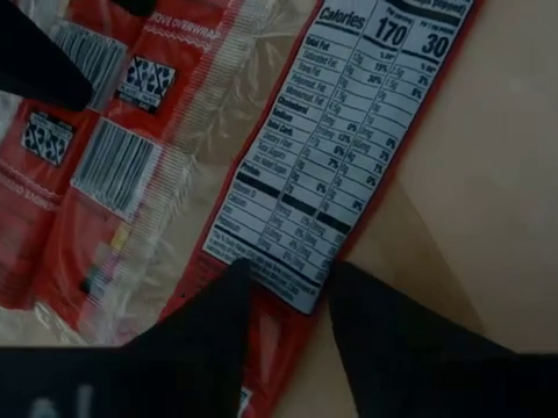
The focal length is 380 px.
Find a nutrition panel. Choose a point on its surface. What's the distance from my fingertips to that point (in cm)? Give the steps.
Where the fingertips would meet: pixel (296, 278), depth ~ 11.0 cm
Nutrition panel: pixel (297, 298), depth ~ 10.6 cm
Forward = object depth - fingertip depth = 10.6 - 11.0 = -0.4 cm
Right of the fingertips ~ 0.0 cm
Down from the fingertips ~ 0.5 cm
Straight-line distance = sqrt(forward**2 + right**2 + down**2) = sqrt((-0.4)**2 + 0.0**2 + 0.5**2) = 0.6 cm
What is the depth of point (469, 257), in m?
0.094
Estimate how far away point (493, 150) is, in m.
0.095
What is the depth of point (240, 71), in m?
0.124
